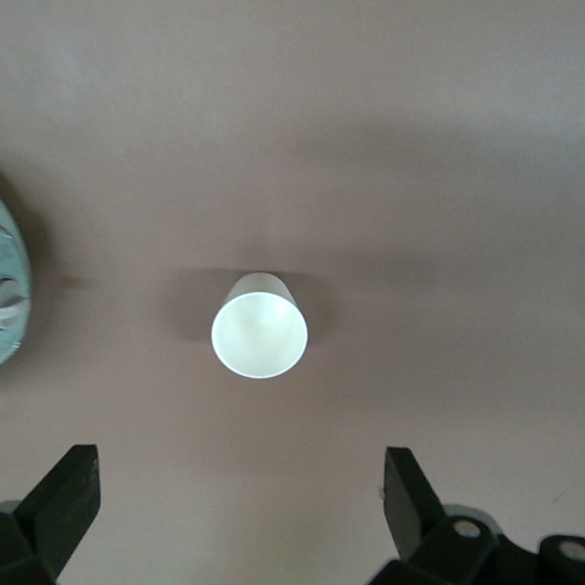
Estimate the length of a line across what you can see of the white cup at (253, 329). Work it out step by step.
Real size ≈ 7.4 cm
Edge pixels: (216, 350), (296, 306)
Apparent size = √((296 − 216)² + (350 − 306)²) = 91 px
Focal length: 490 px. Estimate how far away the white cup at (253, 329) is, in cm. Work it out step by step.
Distance from the camera = focal length × real size / apparent size = 490 × 7.4 / 91 = 39.8 cm
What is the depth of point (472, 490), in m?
0.557
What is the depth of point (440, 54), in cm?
39.9
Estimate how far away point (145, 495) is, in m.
0.548
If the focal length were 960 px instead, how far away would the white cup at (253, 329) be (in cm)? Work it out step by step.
Distance from the camera = focal length × real size / apparent size = 960 × 7.4 / 91 = 78.1 cm
